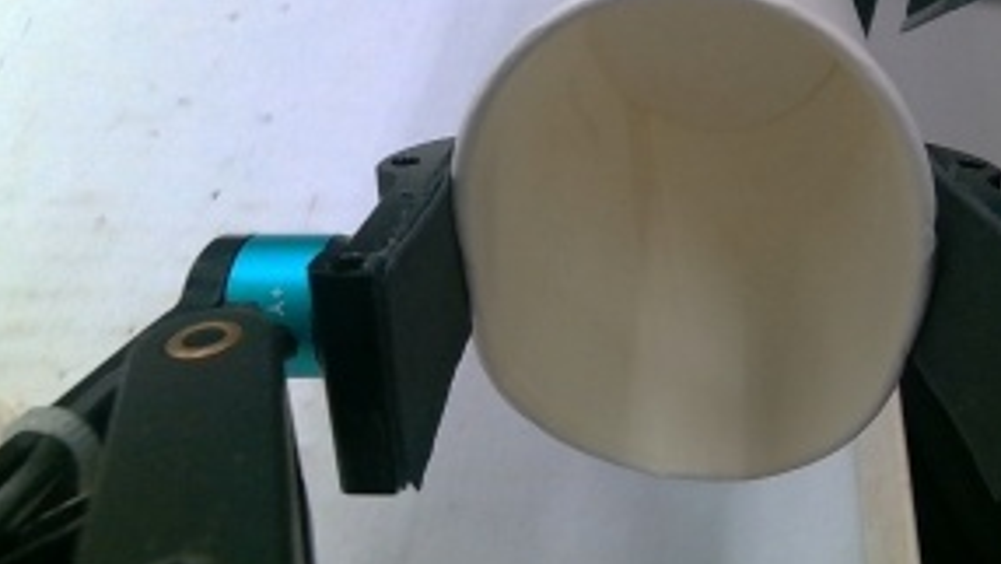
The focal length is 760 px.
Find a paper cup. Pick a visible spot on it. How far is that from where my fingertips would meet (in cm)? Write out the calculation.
Where the fingertips would meet: pixel (677, 235), depth ≈ 11.4 cm
Paper cup: pixel (691, 180), depth ≈ 13.4 cm
Ahead = object depth - fingertip depth = 13.4 - 11.4 = 2.0 cm
Right of the fingertips ≈ 0.4 cm
Down from the fingertips ≈ -0.8 cm
Straight-line distance = √(ahead² + right² + down²) = √(2.0² + 0.4² + (-0.8)²) = 2.2 cm
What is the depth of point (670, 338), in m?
0.108
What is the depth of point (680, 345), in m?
0.108
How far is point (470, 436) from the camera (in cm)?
20.1
